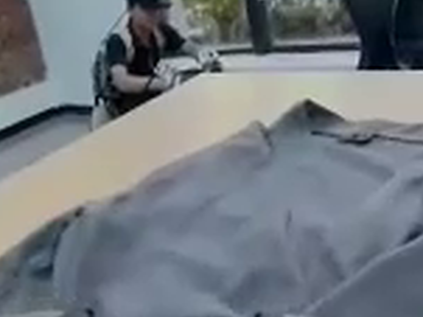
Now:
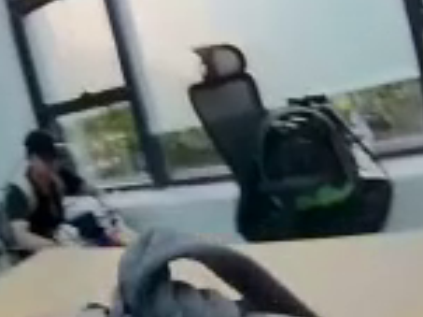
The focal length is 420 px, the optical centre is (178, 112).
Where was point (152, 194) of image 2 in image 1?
[255, 58]
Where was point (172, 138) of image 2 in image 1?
[279, 4]
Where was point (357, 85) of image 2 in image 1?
out of view
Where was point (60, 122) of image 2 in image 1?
out of view
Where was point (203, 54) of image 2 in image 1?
out of view
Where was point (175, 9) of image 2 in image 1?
out of view
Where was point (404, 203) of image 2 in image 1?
out of view
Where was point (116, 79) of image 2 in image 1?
out of view
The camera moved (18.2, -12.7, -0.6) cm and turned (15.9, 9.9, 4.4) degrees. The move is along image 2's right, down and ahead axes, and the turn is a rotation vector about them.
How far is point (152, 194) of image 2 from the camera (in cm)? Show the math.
In image 1: (255, 58)
Lens distortion: small
Without the rotation = (255, 58) rotated by (-15.9, -9.9, -4.4) degrees = (181, 173)
Parallax in x = 181 − 152 = 29 px
Pixels from centre = 181 − 178 = 3 px
Depth = (focal length × move right − pixels from centre × move ahead) / parallax = (420 × 18.2 − 3 × (-0.6)) / 29 = (7644 − (-1.8)) / 29 = 7645.8 / 29 = 263.6 cm
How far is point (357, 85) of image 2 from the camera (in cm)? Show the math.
In image 1: out of view, so can't triangulate
Depth ≈ 206.9 cm
